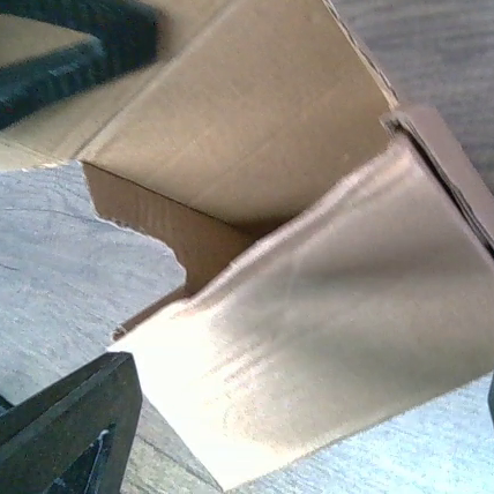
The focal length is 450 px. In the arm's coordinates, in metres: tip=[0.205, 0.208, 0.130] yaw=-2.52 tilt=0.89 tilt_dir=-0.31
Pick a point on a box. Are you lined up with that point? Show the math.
Box: at (362, 279)
Where the gripper would land if lowered vertically: (360, 372)
Offset right in the picture ≈ 0.007 m
Offset up in the picture ≈ 0.022 m
Picture right, in the arm's axes = (cos(yaw), sin(yaw)) = (cos(-2.52), sin(-2.52)) = (-0.813, -0.582)
Picture up, in the arm's axes = (-sin(yaw), cos(yaw)) = (0.582, -0.813)
Move = offset right × picture right + offset up × picture up = 0.007 × (-0.813, -0.582) + 0.022 × (0.582, -0.813) = (0.007, -0.022) m
Target = tip + move = (0.205, 0.208) + (0.007, -0.022) = (0.212, 0.186) m
Distance to move = √(0.007² + (-0.022)²) = 0.023 m
Lined up (within 0.02 m)? 0.023 ≥ 0.02, so no
